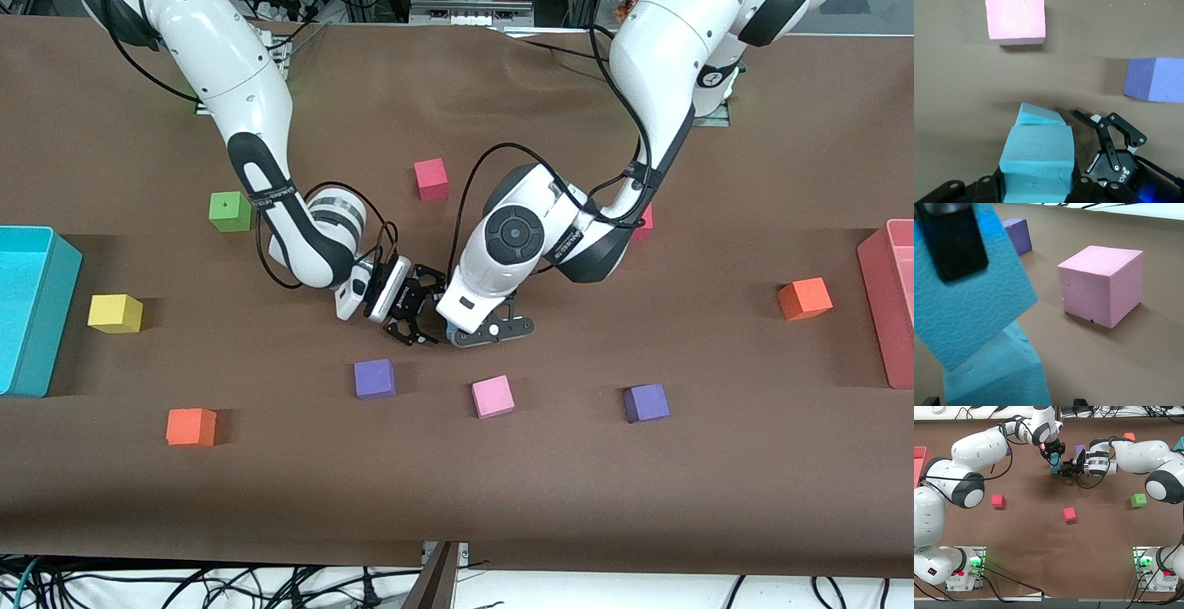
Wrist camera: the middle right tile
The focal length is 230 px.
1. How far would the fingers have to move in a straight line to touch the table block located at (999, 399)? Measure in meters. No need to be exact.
approx. 0.02 m
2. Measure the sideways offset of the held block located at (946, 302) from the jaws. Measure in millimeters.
27 mm left
